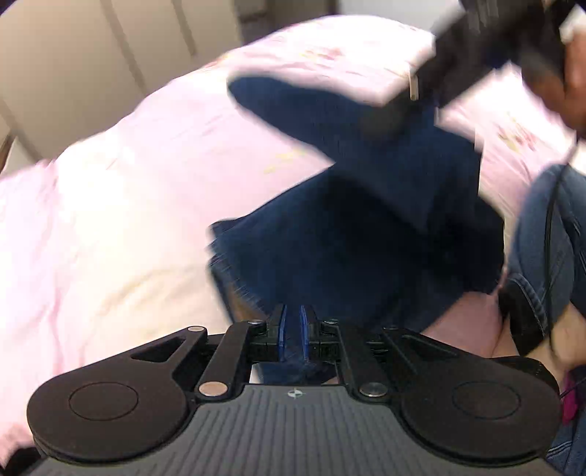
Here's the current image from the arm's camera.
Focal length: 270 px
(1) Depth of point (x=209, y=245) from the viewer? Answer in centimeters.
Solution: 33.6
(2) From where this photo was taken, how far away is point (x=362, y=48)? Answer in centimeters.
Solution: 63.7
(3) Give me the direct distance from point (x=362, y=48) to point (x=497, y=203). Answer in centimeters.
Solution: 61.9
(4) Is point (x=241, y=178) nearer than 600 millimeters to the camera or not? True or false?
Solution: true
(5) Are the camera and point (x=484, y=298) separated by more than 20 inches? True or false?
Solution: false
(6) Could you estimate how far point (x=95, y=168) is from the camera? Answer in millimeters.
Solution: 473
